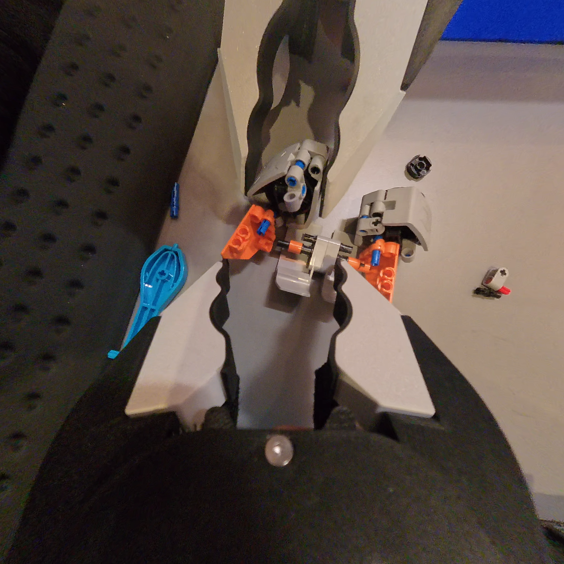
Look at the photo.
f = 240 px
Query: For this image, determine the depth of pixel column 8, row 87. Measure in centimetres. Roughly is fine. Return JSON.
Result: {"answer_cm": 14}
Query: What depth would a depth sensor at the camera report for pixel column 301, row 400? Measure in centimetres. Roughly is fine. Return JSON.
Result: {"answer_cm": 16}
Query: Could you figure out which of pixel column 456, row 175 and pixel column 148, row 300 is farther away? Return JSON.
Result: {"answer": "pixel column 456, row 175"}
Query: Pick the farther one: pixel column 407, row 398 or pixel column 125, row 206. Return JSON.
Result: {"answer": "pixel column 125, row 206"}
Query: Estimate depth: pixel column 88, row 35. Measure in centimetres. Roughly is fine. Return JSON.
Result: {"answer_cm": 15}
